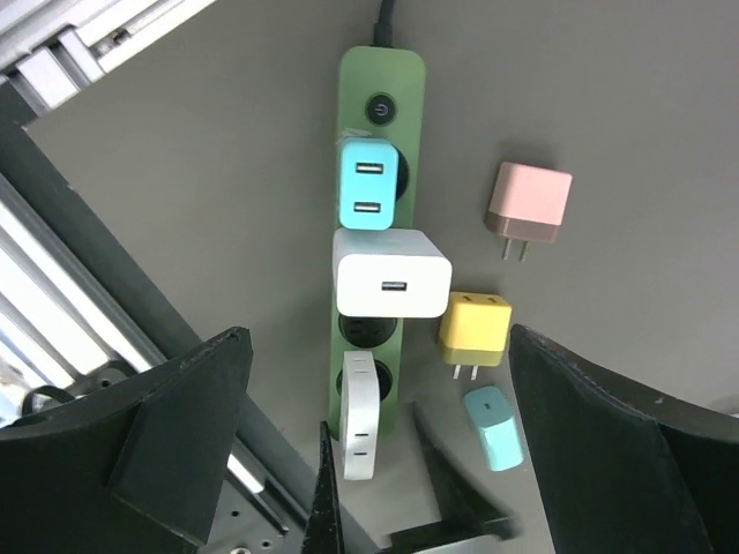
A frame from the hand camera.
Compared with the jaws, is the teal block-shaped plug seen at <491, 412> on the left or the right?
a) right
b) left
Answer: a) right
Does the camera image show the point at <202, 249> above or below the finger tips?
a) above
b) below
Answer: a) above
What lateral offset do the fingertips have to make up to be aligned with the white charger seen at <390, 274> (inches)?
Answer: Right 0.2 inches
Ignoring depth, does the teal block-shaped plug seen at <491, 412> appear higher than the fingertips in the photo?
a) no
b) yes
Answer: a) no
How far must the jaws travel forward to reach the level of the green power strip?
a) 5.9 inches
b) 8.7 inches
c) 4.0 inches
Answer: a) 5.9 inches
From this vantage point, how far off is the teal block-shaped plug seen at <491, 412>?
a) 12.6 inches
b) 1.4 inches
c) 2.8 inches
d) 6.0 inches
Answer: a) 12.6 inches
